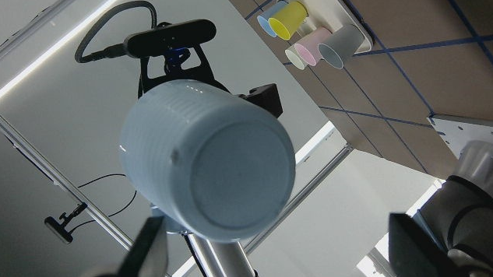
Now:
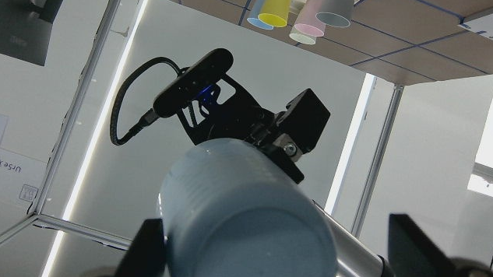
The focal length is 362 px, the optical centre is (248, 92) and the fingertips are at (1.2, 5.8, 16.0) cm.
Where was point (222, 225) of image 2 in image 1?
[220, 130]
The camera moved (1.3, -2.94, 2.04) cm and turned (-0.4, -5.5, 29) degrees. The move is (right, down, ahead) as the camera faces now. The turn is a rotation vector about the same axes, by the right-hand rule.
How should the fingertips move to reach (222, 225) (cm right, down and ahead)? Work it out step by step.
Match in image 1: (220, 130)
Lens distortion: small
Corrected for the turn = (220, 130) rotated by (0.4, 5.5, -29) degrees = (275, 128)
Shift in y = 128 - 225 = -97 px
Pixels from centre = 128 - 92 = 36 px
Depth = (focal length * move down - pixels from centre * move ahead) / shift = (362 * (-2.94) - 36 * 2.04) / (-97) = (-1064.28 - 73.44) / (-97) = -1137.72 / (-97) = 11.7 cm
Right of the camera = (x - centre x) * depth / focal length = (222 - 248) * 11.7 / 362 = -0.8 cm
Down from the camera = (y - centre y) * depth / focal length = (225 - 92) * 11.7 / 362 = 4.3 cm
From the fingertips = (right, down, depth) - fingertips = (-0.8, 4.3, 11.7) - (1.2, 5.8, 16.0) = (-2.0, -1.5, -4.3) cm
If I closed now, would that point be between the fingertips? no
